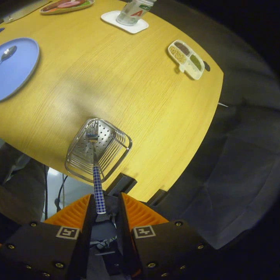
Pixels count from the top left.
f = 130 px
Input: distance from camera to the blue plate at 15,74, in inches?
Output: 5.5 inches, roughly.
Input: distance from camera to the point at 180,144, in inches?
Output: 15.6 inches, roughly.
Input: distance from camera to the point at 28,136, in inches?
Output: 8.0 inches, roughly.
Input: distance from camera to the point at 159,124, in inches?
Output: 13.5 inches, roughly.
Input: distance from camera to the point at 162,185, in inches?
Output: 16.1 inches, roughly.
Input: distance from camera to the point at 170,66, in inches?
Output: 12.6 inches, roughly.
